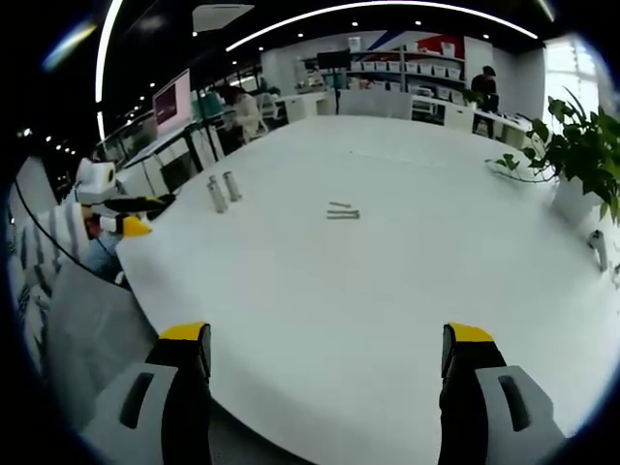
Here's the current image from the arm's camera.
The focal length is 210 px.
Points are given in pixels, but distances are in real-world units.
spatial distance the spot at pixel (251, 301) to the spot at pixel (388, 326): 6.2 inches
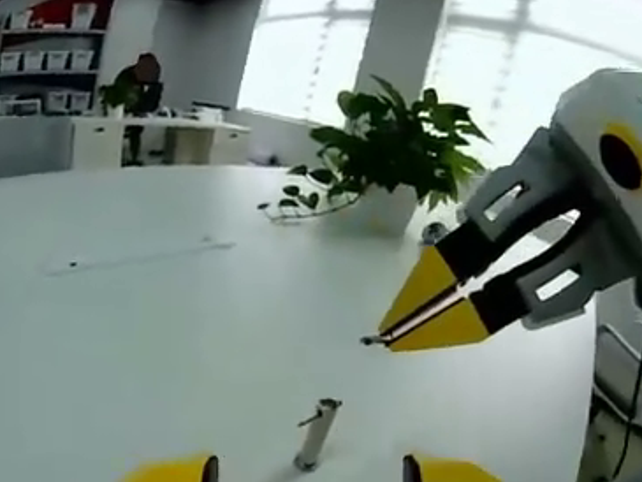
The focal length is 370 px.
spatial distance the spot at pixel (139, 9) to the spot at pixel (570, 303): 218.1 inches
